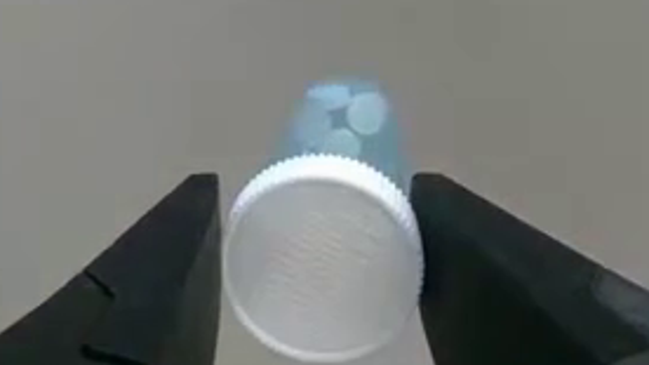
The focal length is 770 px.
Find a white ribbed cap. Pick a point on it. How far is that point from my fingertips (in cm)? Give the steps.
Where the fingertips would meet: at (334, 217), depth ≈ 10.9 cm
White ribbed cap: at (320, 234), depth ≈ 9.1 cm
Forward = object depth - fingertip depth = 9.1 - 10.9 = -1.8 cm
Right of the fingertips ≈ -0.3 cm
Down from the fingertips ≈ -0.1 cm
Straight-line distance = sqrt(forward^2 + right^2 + down^2) = sqrt((-1.8)^2 + (-0.3)^2 + (-0.1)^2) = 1.8 cm
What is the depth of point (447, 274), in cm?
9.0
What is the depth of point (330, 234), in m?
0.090
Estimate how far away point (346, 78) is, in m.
0.206
